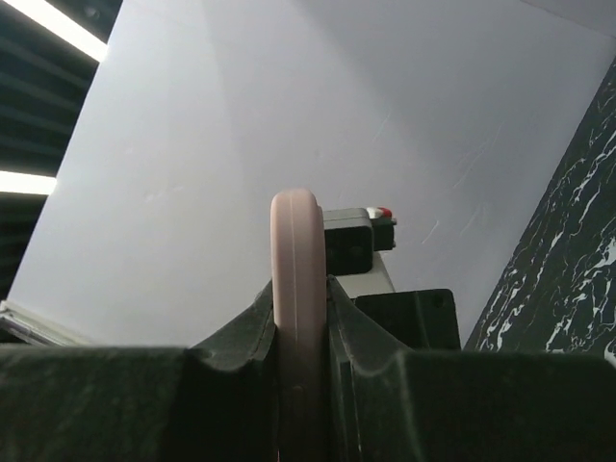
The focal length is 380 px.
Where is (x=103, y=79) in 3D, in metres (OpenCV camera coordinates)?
(-0.444, -0.336, 0.808)

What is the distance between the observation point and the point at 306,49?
76.1 centimetres

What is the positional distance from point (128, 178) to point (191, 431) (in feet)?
2.879

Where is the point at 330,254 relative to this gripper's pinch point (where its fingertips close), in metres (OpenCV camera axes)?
(0.016, -0.007, 0.103)

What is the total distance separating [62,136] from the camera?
2.379 m

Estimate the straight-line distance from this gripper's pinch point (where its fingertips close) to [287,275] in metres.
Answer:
0.053

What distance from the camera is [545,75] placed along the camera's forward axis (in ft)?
2.360

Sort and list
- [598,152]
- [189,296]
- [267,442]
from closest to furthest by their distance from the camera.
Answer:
1. [267,442]
2. [598,152]
3. [189,296]

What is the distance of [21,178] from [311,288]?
268.5cm

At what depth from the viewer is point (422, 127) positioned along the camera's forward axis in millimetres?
749

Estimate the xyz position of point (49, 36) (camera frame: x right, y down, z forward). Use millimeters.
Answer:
(-1403, -1076, 2021)

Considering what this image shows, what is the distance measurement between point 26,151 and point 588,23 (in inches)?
103.90

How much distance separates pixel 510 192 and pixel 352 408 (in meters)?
0.788

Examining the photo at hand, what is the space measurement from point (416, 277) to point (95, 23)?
8.354ft

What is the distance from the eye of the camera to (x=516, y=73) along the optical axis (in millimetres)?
724

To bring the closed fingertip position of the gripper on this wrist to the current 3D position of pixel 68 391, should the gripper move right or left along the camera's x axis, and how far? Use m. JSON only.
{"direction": "left", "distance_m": 0.019}

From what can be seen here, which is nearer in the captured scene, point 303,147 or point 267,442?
point 267,442

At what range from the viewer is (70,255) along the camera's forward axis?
33.20 inches

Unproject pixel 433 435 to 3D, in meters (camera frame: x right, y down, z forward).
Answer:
(0.011, 0.018, 0.034)

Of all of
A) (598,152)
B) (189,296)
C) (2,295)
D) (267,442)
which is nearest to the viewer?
(267,442)

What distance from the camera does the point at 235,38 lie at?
77.4 centimetres

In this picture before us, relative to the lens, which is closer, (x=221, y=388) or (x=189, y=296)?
(x=221, y=388)

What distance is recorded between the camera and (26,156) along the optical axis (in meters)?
2.199

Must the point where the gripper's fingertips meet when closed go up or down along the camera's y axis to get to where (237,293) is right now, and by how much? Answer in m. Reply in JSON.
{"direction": "down", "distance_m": 0.105}

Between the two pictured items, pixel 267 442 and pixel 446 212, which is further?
pixel 446 212

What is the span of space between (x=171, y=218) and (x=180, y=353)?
32.60 inches

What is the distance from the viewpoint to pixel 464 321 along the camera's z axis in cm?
75.5
